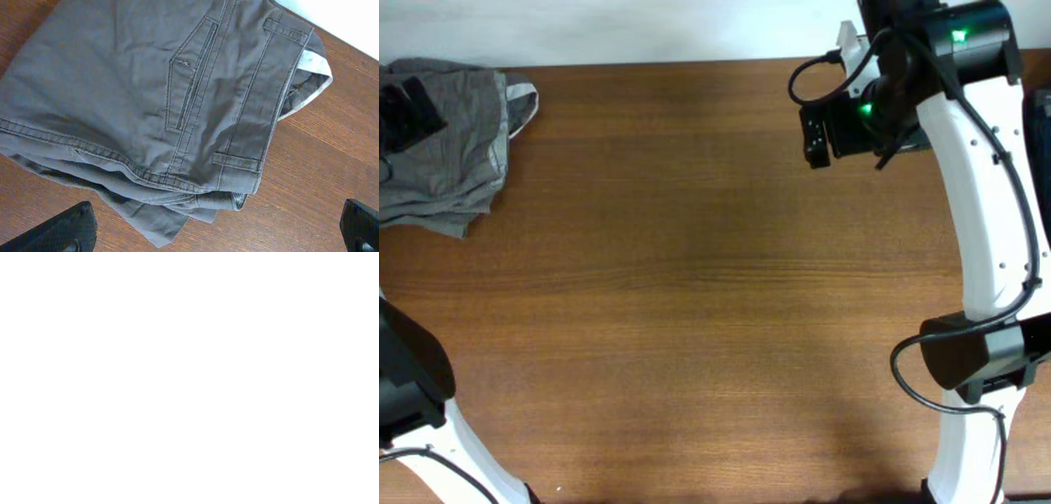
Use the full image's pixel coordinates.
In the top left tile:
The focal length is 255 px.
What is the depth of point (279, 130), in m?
0.324
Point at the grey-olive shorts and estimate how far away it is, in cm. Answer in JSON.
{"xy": [149, 101], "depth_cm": 25.2}
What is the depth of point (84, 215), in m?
0.088
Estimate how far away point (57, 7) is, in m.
0.253
